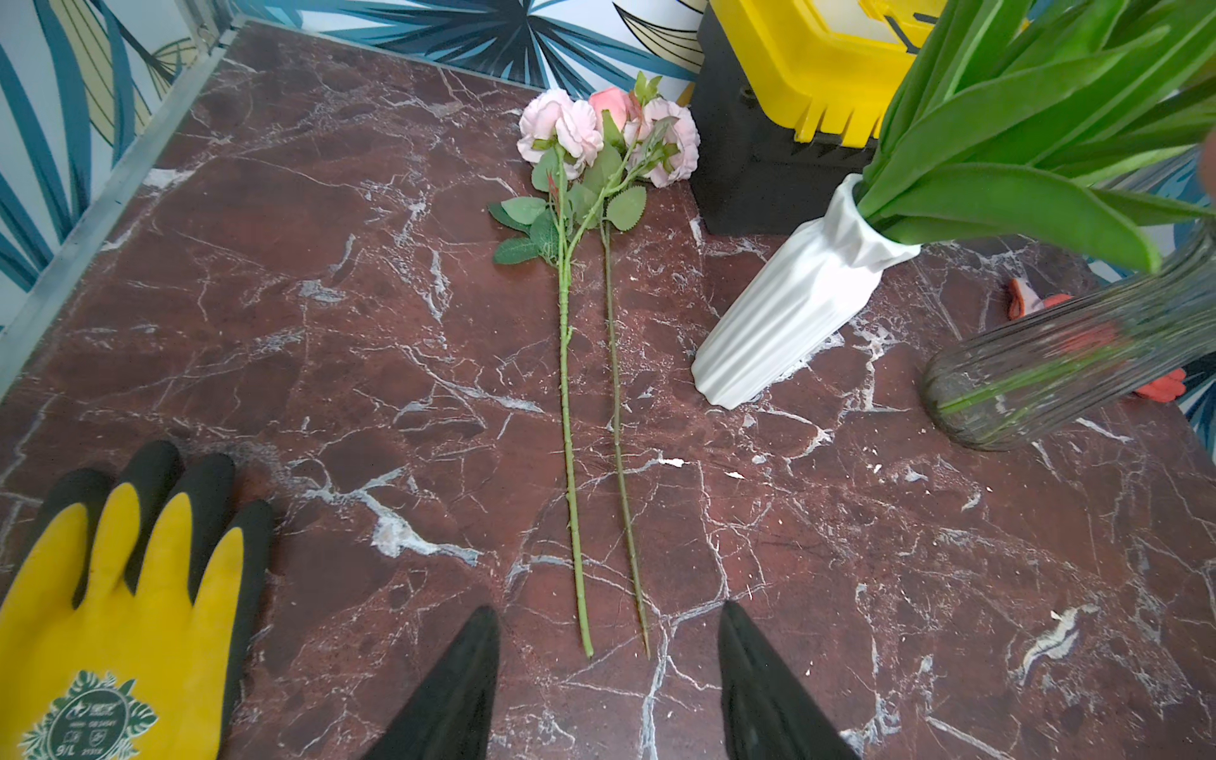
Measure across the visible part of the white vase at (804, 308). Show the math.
True size: about 5.8 cm
Edge pixels: (763, 266), (830, 335)
Size in the image = sqrt((830 - 763)^2 + (335 - 266)^2) = 96 px
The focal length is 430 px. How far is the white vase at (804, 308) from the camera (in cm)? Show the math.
Depth = focal length * true size / size in the image = 430 * 5.8 / 96 = 26.0 cm
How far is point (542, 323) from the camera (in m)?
0.36
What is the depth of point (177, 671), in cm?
20.7
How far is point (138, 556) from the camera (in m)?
0.22
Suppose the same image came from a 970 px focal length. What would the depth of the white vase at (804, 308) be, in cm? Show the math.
Depth = focal length * true size / size in the image = 970 * 5.8 / 96 = 58.6 cm
